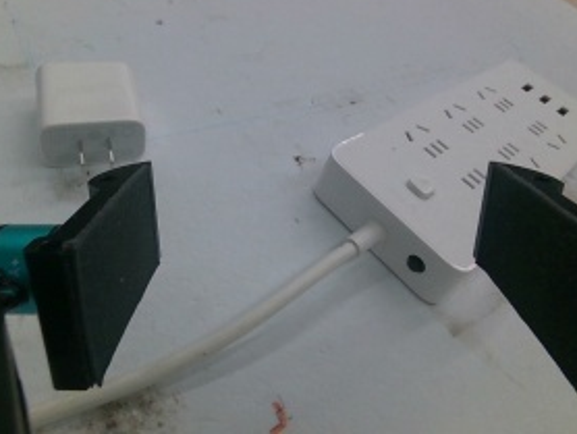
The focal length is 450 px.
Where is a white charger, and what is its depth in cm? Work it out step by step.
Location: (90, 115)
Opposite edges: (38, 115), (140, 115)
Apparent size = 140 - 38 = 102 px
Real size ≈ 4.4 cm
Depth = focal length × real size / apparent size = 450 × 4.4 / 102 = 19.4 cm
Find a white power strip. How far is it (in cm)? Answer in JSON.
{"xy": [461, 158], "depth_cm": 24.4}
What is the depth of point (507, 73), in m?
0.322
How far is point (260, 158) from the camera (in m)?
0.252
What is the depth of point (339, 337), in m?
0.191
